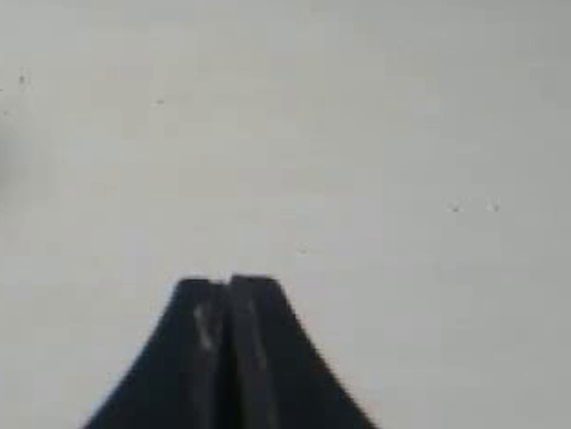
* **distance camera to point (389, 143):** 482 mm.
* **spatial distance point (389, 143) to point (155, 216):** 136 mm.
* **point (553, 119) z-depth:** 507 mm.
